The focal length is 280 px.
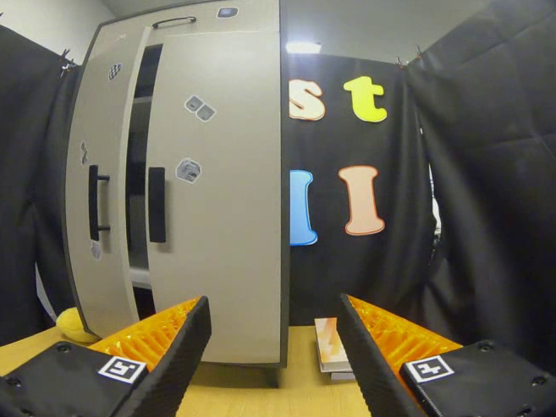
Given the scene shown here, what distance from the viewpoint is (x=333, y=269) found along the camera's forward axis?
38.62 inches

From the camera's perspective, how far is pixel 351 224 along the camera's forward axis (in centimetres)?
100.0

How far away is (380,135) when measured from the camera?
3.495 ft

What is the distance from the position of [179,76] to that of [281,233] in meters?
0.369

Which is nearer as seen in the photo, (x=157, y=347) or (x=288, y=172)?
(x=157, y=347)

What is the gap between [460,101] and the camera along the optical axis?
2.459 ft

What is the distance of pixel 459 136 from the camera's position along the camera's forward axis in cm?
79.4

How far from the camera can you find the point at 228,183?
0.435 m

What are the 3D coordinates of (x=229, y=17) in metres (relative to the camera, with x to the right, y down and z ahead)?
(-0.111, -0.496, 0.466)

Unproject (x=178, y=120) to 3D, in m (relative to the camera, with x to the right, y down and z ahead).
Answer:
(-0.171, -0.167, 0.413)

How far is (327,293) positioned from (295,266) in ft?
0.590

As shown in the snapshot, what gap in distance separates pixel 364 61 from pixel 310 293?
48.87 inches

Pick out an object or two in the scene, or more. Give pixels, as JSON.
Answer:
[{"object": "table", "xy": [255, 416]}]

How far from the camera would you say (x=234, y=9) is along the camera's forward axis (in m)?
0.467

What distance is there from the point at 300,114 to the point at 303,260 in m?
0.646

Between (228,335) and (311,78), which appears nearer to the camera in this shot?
(228,335)

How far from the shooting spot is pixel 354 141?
104.4 cm

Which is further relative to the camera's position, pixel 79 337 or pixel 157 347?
pixel 79 337
